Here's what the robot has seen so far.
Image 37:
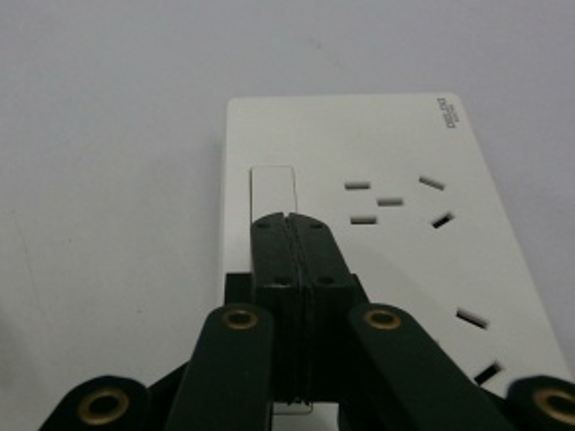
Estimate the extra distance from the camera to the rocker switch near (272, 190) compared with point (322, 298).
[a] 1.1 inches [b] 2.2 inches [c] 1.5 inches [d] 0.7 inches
[b]
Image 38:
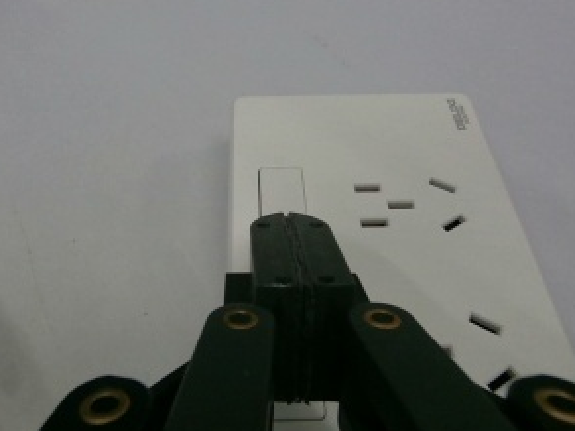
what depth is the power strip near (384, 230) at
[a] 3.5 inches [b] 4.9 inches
[b]
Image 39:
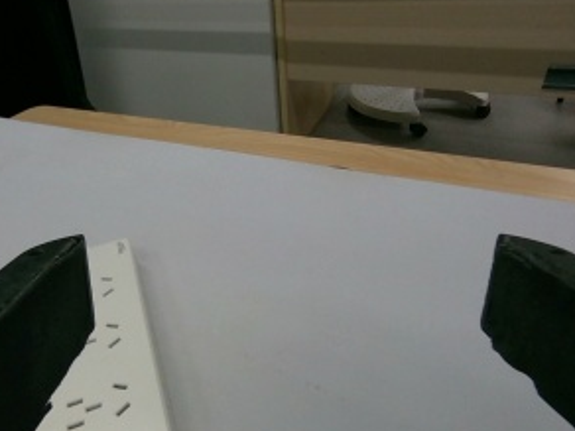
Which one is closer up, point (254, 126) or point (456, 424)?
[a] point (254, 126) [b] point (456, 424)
[b]
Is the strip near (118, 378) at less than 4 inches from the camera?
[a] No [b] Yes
[a]
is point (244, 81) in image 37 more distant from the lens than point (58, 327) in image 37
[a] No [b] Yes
[b]
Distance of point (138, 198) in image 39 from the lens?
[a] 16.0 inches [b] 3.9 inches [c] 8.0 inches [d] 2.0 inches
[a]
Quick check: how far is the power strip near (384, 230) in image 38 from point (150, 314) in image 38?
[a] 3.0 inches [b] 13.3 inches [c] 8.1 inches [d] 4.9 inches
[a]
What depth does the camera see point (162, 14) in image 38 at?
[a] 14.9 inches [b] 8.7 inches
[b]
